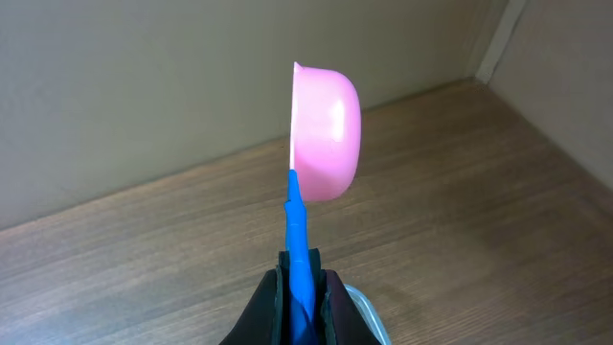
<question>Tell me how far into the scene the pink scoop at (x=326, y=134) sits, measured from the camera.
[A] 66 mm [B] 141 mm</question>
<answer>B</answer>
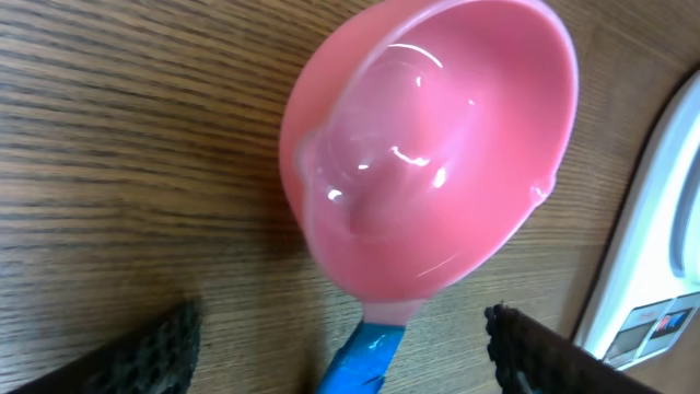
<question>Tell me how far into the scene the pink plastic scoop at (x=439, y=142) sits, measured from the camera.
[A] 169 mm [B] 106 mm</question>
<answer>B</answer>
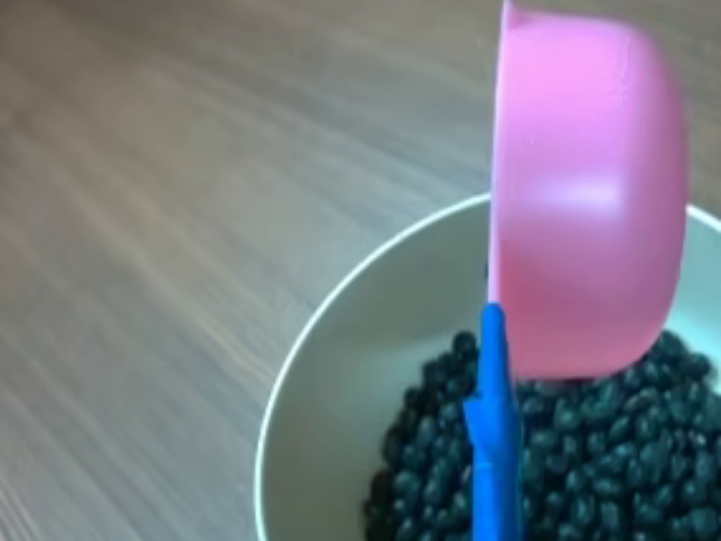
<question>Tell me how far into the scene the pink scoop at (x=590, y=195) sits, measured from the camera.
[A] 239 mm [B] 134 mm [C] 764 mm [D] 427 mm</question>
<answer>B</answer>
